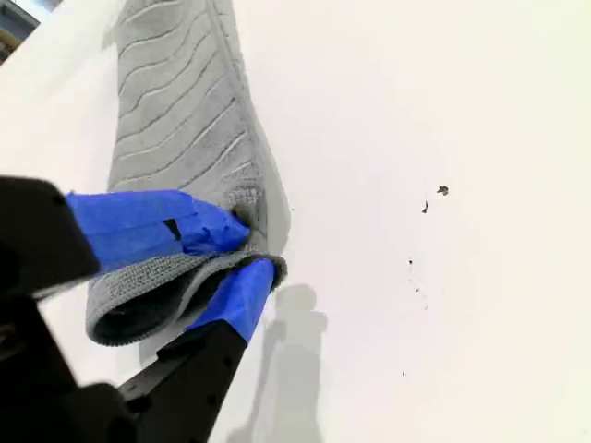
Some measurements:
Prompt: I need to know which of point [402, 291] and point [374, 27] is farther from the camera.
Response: point [374, 27]

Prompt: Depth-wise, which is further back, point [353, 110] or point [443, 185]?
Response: point [353, 110]

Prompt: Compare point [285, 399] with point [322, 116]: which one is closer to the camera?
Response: point [285, 399]

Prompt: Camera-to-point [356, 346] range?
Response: approx. 14.8 centimetres

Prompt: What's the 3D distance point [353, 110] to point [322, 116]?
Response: approx. 1.6 centimetres

